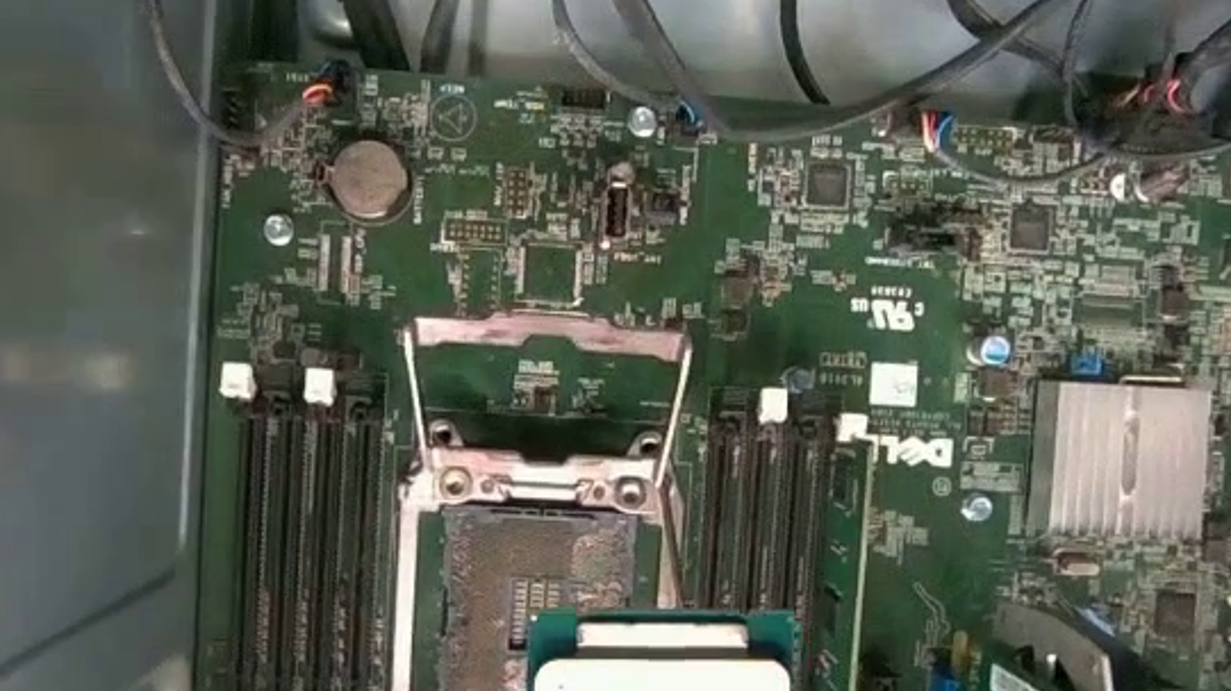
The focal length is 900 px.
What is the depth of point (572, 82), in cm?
25.8
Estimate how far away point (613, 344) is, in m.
0.245
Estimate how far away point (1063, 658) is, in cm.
20.2
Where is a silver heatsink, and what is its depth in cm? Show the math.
Location: (1120, 448)
Endpoints: (1034, 457), (1207, 465)
Apparent size = √((1207 - 1034)² + (465 - 457)²) = 173 px
Real size ≈ 4.7 cm
Distance from the camera = focal length × real size / apparent size = 900 × 4.7 / 173 = 24.5 cm
